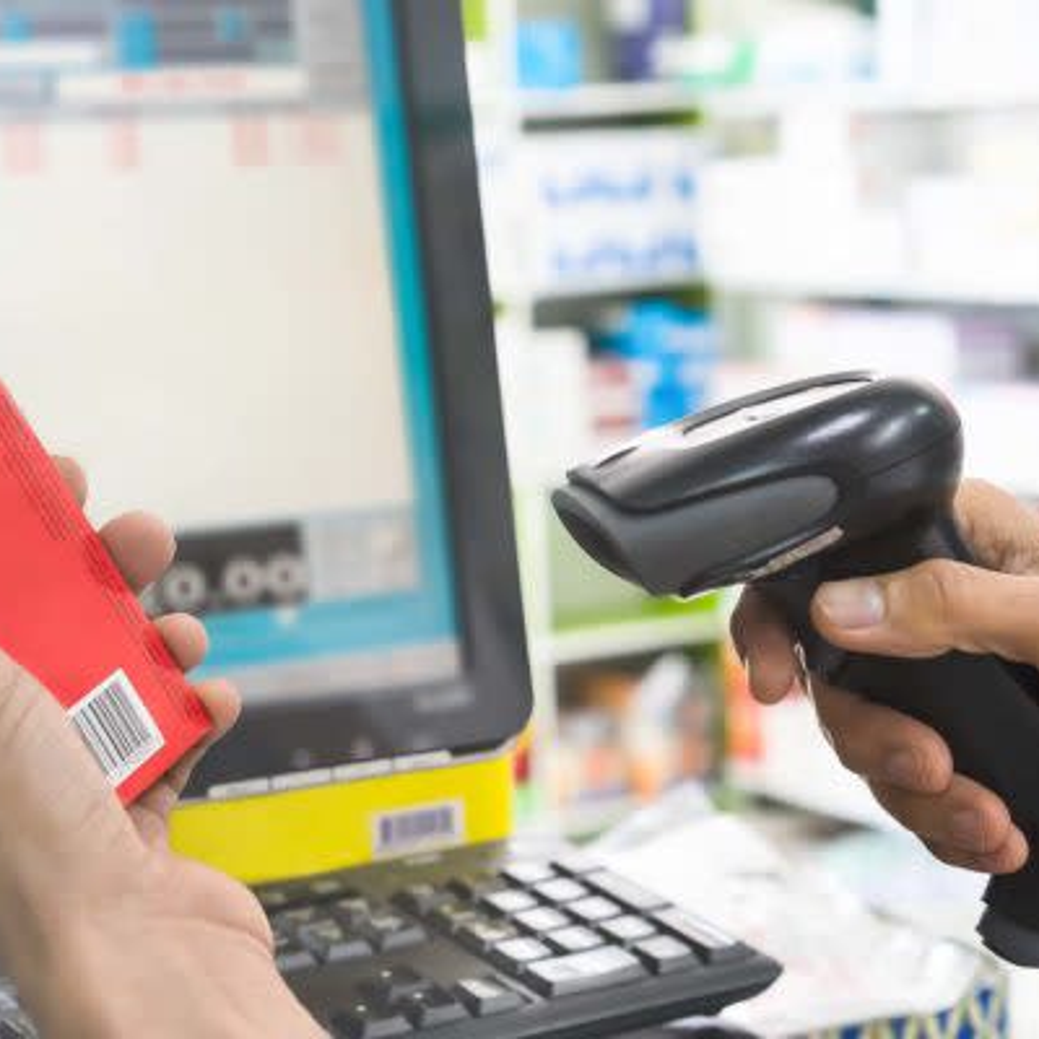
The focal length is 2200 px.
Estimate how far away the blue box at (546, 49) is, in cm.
410.2
